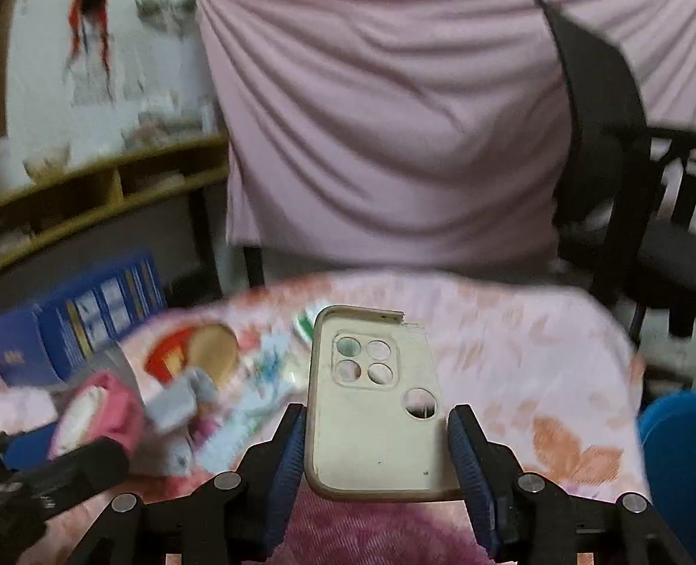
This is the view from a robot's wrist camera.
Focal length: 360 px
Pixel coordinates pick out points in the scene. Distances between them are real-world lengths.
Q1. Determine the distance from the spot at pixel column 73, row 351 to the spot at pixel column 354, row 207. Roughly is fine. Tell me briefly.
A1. Looks like 929 mm.

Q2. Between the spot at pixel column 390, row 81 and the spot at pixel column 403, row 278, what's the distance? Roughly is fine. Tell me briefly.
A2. Approximately 809 mm.

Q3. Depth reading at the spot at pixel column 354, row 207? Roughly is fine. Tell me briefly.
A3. Its depth is about 1089 mm.

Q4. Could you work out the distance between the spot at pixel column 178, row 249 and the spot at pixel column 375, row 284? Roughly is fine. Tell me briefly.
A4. Straight line: 1349 mm.

